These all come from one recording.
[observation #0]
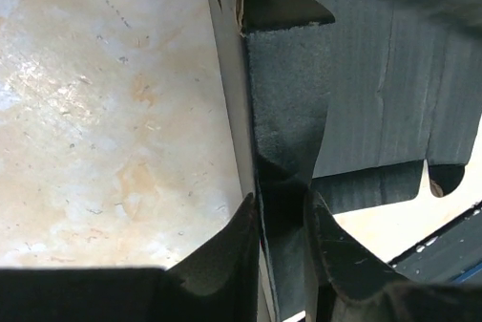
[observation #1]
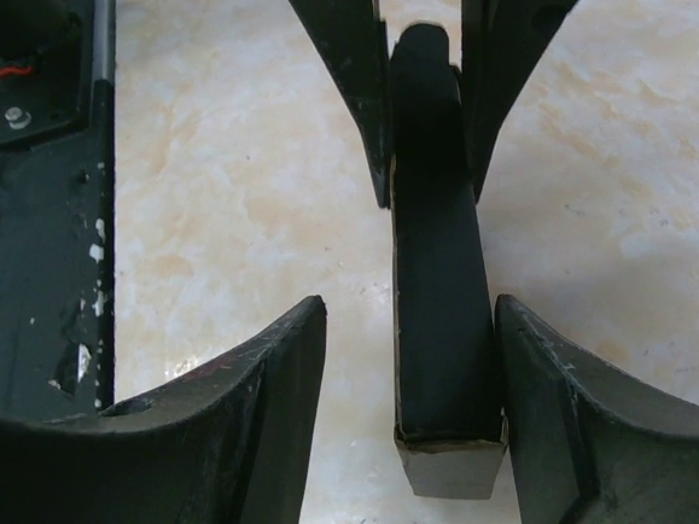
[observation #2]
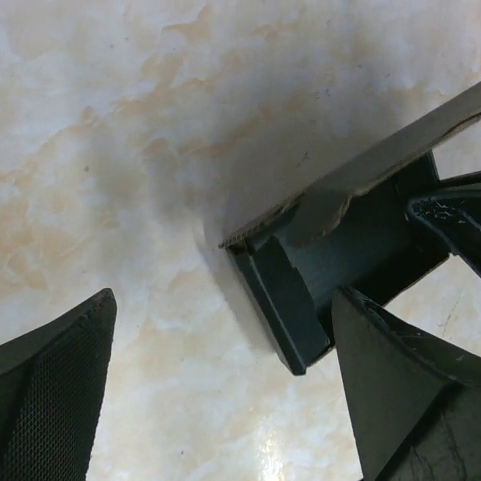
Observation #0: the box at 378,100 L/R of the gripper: right
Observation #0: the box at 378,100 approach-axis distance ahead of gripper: 6.7 cm
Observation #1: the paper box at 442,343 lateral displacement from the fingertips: right 0.8 cm
